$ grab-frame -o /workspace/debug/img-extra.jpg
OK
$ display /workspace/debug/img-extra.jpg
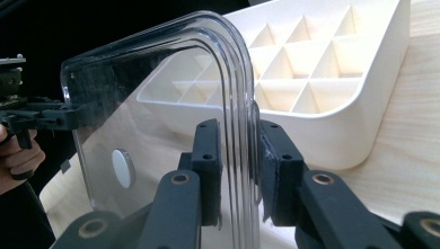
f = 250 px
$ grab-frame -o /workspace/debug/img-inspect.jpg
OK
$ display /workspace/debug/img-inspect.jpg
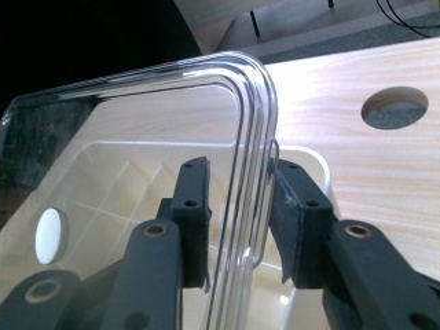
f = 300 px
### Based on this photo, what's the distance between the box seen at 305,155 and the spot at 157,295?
0.147 meters.

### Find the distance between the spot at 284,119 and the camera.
0.316 meters.

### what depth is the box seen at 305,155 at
0.179 meters.

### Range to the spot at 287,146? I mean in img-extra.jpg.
0.083 meters.

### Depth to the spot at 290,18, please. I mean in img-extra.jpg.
0.330 meters.

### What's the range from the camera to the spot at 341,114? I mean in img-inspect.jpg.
0.281 meters.

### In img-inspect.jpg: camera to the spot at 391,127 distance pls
0.253 meters.

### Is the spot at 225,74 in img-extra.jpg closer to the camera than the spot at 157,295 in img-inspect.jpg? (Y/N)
N.

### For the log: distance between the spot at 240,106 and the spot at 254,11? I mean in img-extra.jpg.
0.301 meters.

